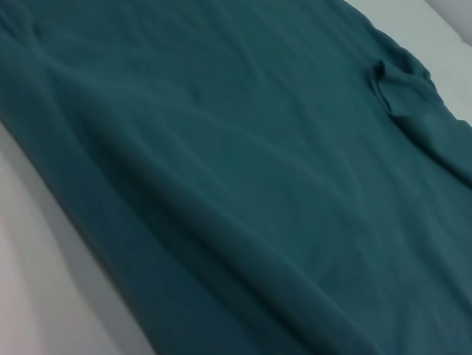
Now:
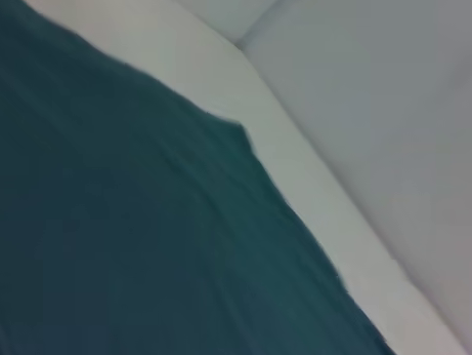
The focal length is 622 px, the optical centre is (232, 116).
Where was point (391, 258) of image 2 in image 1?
[459, 32]
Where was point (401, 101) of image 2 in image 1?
out of view
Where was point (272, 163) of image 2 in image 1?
out of view
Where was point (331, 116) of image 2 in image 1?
out of view
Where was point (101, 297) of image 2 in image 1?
[138, 77]
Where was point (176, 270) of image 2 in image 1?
[217, 52]
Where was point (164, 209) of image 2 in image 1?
[197, 0]
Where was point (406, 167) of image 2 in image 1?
out of view
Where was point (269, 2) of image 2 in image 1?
out of view
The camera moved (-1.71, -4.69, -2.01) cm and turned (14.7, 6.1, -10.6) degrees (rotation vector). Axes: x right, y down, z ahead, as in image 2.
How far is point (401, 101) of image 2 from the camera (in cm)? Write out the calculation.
Same point in image 1: out of view, so can't triangulate
Depth ≈ 106.8 cm
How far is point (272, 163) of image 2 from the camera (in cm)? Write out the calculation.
Same point in image 1: out of view, so can't triangulate
Depth ≈ 84.2 cm
